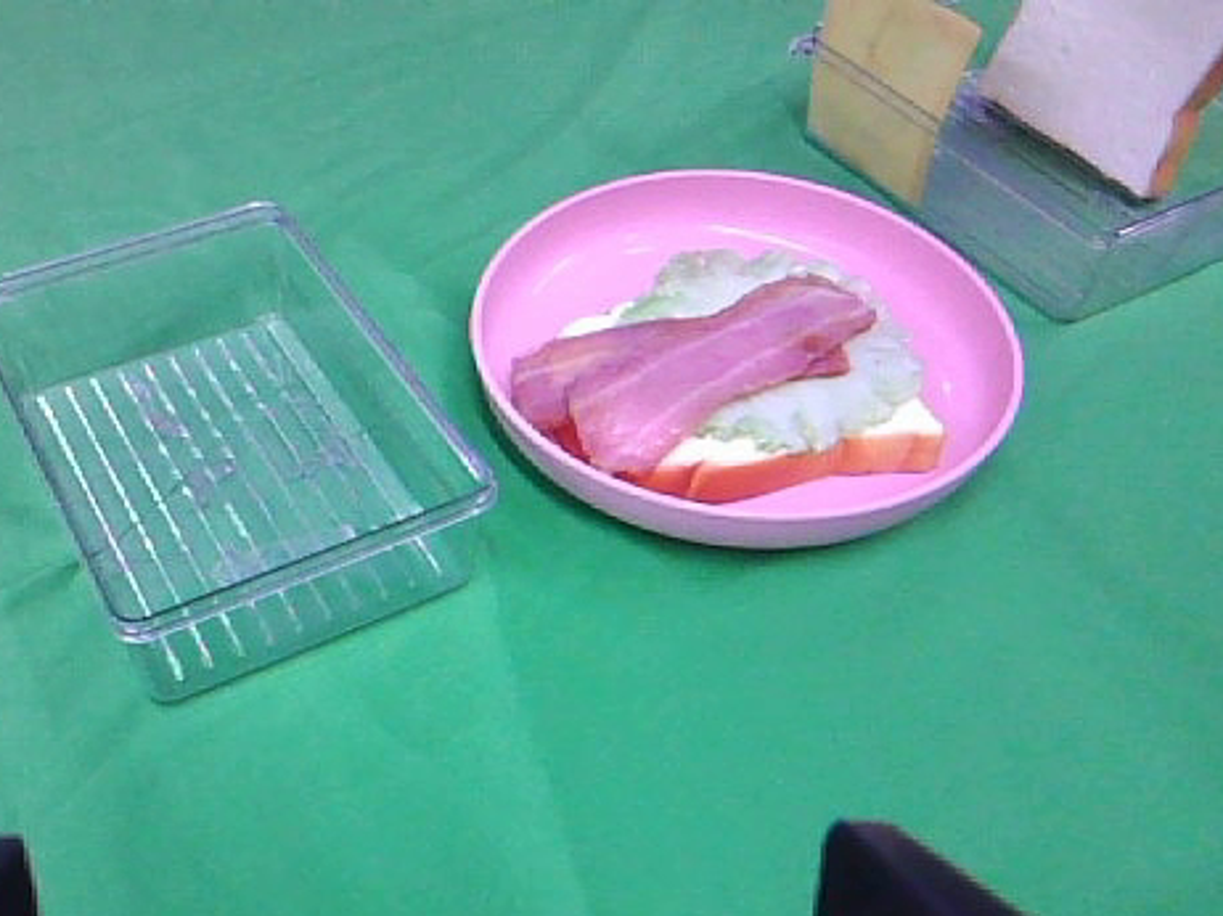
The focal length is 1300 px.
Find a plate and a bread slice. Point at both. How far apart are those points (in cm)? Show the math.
Plate: pixel (594, 250), depth: about 57.3 cm
Bread slice: pixel (1110, 78), depth: about 61.0 cm
Difference across the image: about 25.8 cm
Depth difference = 61.0 - 57.3 = 3.7 cm
Distance = sqrt(difference across the image^2 + depth difference^2) = sqrt(25.8^2 + 3.7^2) = 26.1 cm
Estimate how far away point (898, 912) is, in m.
0.102
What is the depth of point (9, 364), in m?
0.524
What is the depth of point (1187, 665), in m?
0.443
